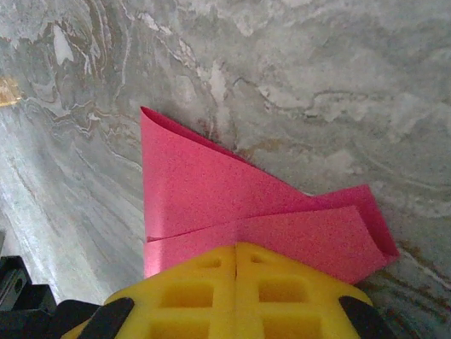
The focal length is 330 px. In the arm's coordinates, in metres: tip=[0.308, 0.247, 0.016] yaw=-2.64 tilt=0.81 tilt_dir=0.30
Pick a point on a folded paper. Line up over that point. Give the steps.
Folded paper: at (216, 195)
Where the gripper would land: (242, 256)
Error right in the picture ~ -0.008 m
Error up in the picture ~ 0.018 m
Picture right, in the arm's axes = (cos(yaw), sin(yaw)) = (cos(-2.64), sin(-2.64)) = (-0.877, -0.481)
Picture up, in the arm's axes = (-sin(yaw), cos(yaw)) = (0.481, -0.877)
Move = error right * picture right + error up * picture up = -0.008 * (-0.877, -0.481) + 0.018 * (0.481, -0.877) = (0.016, -0.012) m
Goal = tip + move = (0.308, 0.247) + (0.016, -0.012) = (0.324, 0.235) m
Length of the move = sqrt(0.016**2 + (-0.012)**2) = 0.02000 m
Lined up to begin with (within 0.02 m)? 0.02000 >= 0.02, so no
